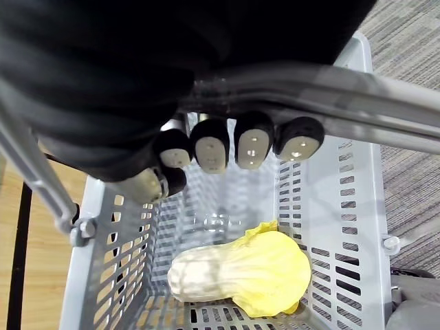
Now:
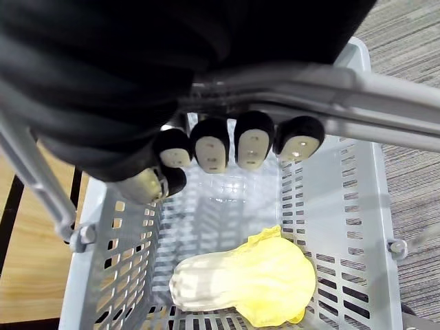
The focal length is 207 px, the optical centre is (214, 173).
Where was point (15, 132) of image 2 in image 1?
on the gripper
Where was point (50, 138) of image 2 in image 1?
on the gripper
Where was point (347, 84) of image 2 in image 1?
on the gripper
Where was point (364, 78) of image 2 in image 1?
moved
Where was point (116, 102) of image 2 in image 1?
on the gripper
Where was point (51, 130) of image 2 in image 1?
on the gripper
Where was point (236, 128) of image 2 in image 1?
on the gripper
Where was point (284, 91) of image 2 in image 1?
on the gripper
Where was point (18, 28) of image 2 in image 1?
on the gripper
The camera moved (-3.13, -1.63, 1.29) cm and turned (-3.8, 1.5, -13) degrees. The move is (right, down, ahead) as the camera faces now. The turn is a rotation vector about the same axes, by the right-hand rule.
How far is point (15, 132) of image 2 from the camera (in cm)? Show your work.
Same point in image 1: it moves with the camera, so can't triangulate
Depth ≈ 7.1 cm
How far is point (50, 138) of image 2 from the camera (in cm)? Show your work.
Same point in image 1: it moves with the camera, so can't triangulate
Depth ≈ 5.9 cm
